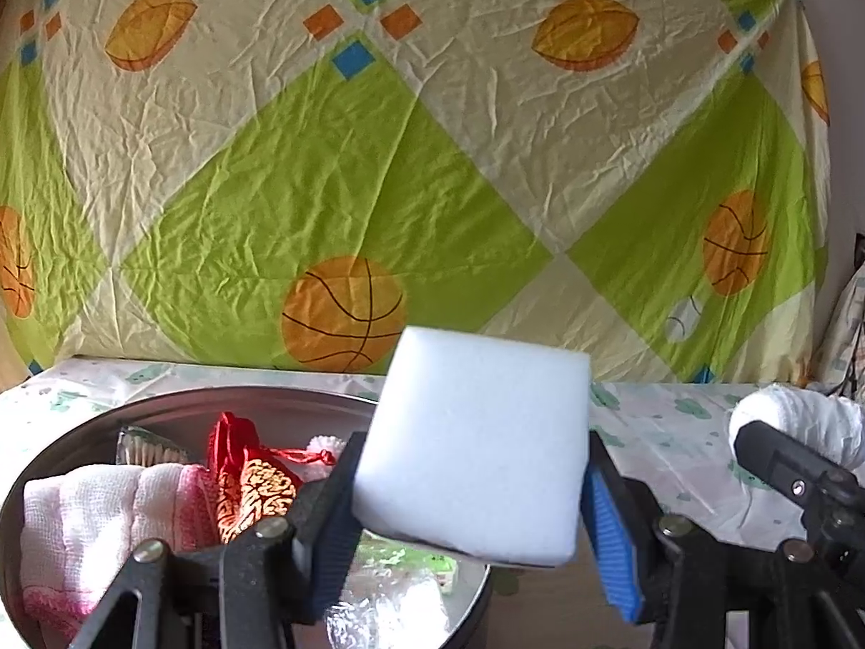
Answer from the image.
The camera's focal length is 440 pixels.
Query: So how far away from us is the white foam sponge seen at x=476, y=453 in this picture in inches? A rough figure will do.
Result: 4 inches.
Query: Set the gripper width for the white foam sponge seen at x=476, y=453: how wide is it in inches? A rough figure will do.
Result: 2 inches.
